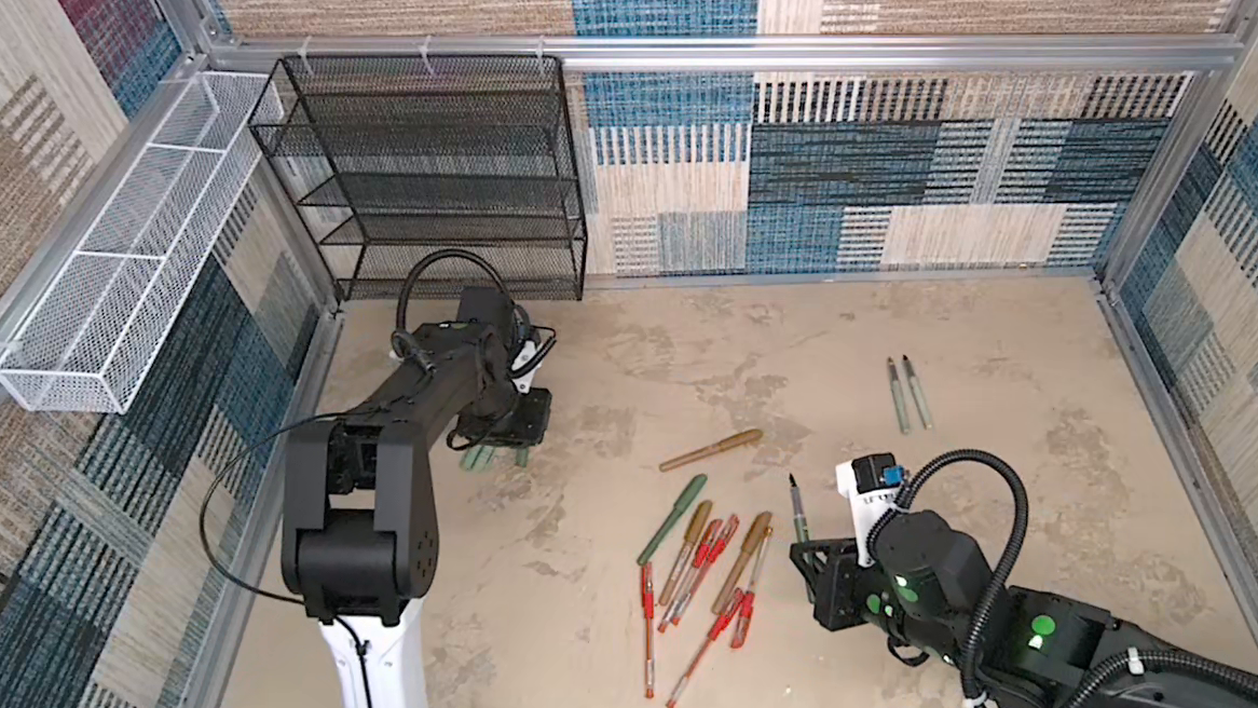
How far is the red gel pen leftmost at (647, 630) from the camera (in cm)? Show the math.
Edges: (647, 563), (647, 698)
Actual span ≈ 14.5 cm
Apparent span = 698 − 563 = 135 px
Focal length ≈ 820 px
Depth = focal length × actual span ÷ apparent span = 820 × 14.5 ÷ 135 = 88.1 cm
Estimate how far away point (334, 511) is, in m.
0.59
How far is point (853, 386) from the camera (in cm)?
110.4
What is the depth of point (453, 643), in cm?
88.9
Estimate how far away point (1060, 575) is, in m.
0.93
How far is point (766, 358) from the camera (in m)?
1.13
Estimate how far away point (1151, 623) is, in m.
0.89
